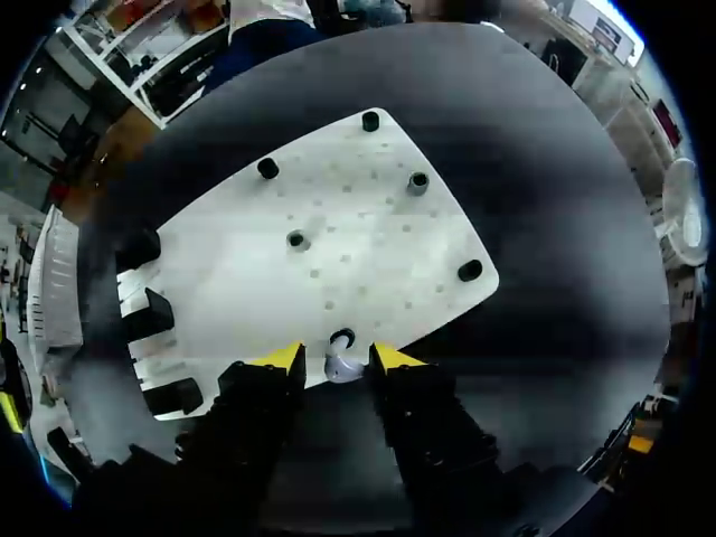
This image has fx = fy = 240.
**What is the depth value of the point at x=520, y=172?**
approximately 6 inches

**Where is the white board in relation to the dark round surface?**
The white board is lying on the dark round surface.

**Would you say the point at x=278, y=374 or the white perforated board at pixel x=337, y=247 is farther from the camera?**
the white perforated board at pixel x=337, y=247

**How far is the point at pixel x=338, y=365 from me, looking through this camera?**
approximately 4 inches

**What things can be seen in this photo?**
A dark round table, a white board with black pegs and blocks on it, a gripper with yellow tips, a small pale object, and shelves and a white basket in the background.

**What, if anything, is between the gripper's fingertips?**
A small, shiny, pale object is between the yellow fingertips.

